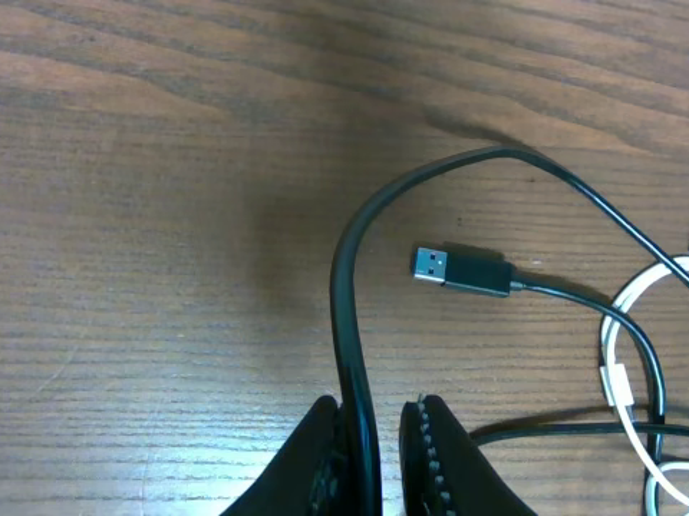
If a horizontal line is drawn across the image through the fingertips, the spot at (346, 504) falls below it.
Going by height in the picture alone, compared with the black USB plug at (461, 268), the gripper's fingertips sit lower.
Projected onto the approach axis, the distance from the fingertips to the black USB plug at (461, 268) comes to 9.7 cm.
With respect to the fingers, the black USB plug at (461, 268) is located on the right.
